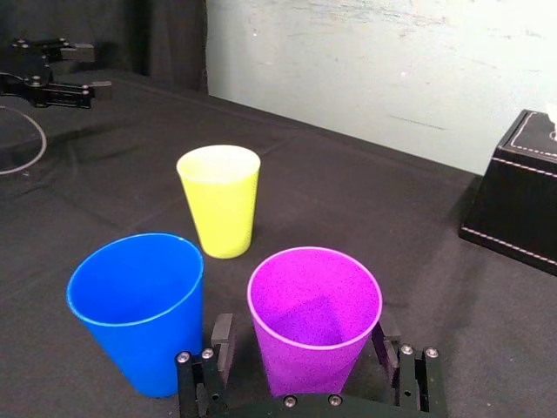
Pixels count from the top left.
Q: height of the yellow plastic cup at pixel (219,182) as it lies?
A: Approx. 0.082 m
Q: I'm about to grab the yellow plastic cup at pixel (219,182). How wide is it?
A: Approx. 0.052 m
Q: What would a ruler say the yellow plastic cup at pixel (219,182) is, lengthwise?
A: Approx. 0.096 m
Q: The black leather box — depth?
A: Approx. 0.288 m
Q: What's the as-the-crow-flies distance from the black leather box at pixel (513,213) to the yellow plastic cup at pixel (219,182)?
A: Approx. 0.245 m
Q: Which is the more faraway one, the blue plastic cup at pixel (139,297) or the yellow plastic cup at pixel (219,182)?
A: The yellow plastic cup
